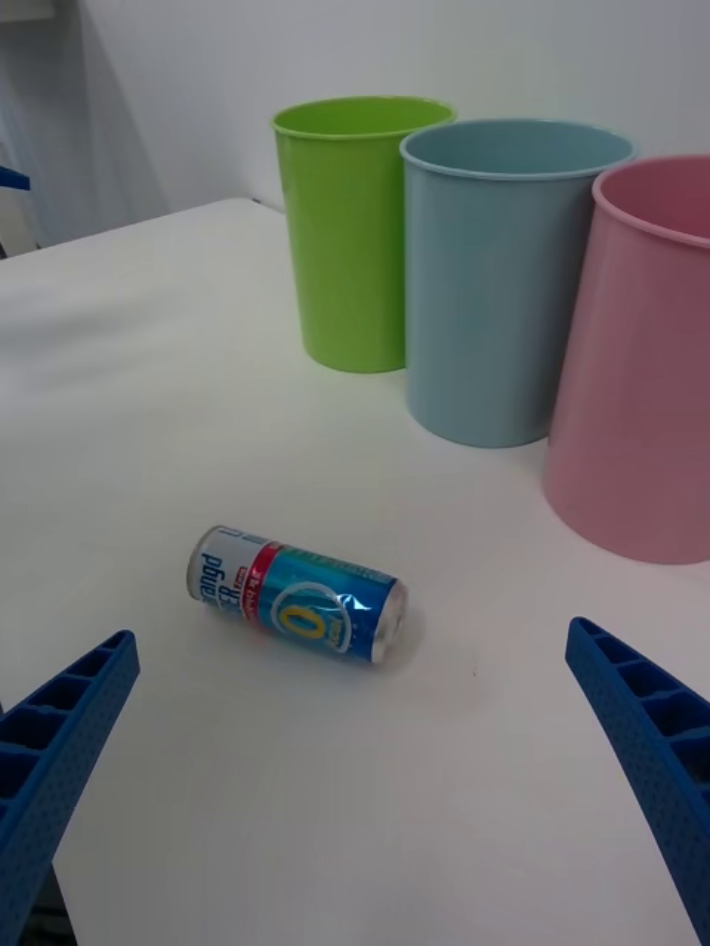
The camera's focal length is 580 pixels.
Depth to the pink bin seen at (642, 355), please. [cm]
About 32.0cm
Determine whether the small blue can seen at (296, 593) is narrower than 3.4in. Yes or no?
Yes
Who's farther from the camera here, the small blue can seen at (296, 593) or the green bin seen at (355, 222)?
The green bin
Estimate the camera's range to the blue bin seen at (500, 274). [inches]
About 15.6in
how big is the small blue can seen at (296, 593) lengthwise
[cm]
About 13.7cm
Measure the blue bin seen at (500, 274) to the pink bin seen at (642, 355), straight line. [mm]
About 120mm
